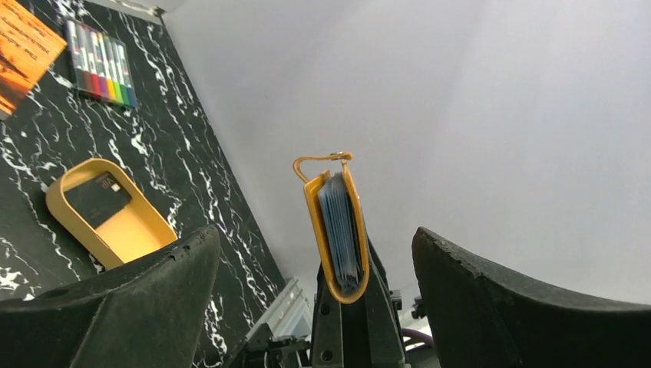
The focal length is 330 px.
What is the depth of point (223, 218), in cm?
72.7
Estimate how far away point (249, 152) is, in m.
0.83
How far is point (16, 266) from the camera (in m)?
0.37
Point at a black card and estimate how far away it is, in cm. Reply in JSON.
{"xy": [98, 197], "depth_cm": 46.2}
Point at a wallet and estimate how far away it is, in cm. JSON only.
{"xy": [331, 192], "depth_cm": 18.5}
